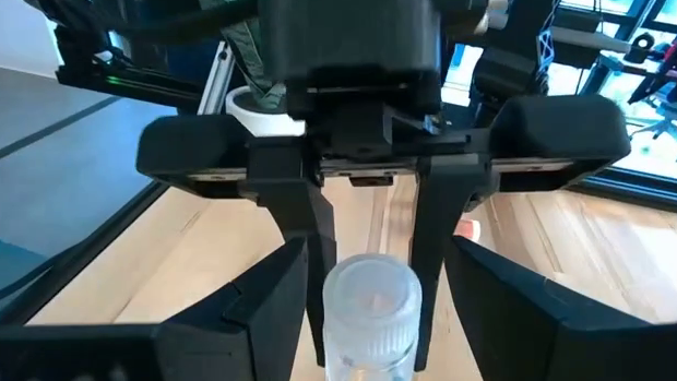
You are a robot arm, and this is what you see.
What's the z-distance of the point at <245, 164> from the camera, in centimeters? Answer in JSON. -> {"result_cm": 12.9}
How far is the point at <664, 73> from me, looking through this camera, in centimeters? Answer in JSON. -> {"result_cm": 172.6}
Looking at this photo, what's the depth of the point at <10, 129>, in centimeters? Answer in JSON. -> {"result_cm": 196.4}
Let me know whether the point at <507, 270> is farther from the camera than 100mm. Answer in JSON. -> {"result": false}
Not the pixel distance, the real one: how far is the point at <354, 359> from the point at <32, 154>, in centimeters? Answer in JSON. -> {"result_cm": 229.6}
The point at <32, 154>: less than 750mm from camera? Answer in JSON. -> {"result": false}
